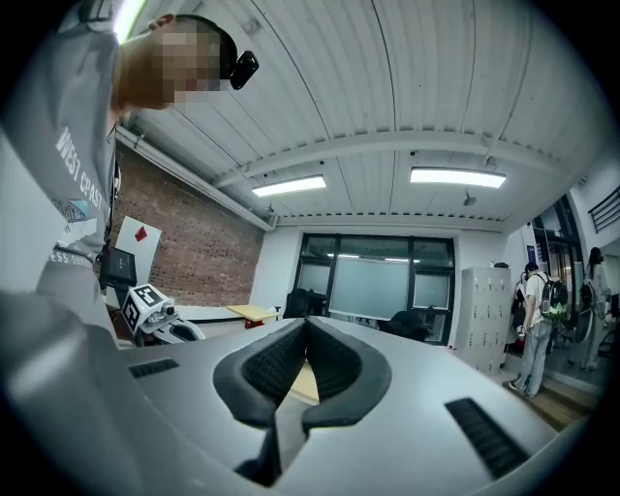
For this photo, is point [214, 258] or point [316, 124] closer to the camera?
point [316, 124]
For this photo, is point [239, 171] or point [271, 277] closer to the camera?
point [239, 171]
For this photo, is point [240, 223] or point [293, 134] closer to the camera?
point [293, 134]
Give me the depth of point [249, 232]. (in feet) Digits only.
12.3
